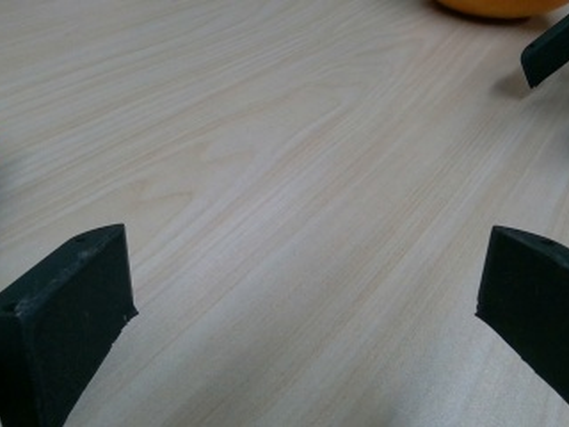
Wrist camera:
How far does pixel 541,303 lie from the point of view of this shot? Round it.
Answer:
approx. 8cm
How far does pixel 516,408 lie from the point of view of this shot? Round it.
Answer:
approx. 12cm
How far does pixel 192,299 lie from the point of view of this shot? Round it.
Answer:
approx. 14cm
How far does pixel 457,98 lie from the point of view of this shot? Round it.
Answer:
approx. 25cm
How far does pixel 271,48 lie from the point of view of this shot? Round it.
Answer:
approx. 28cm
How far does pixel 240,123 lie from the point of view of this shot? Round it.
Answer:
approx. 21cm
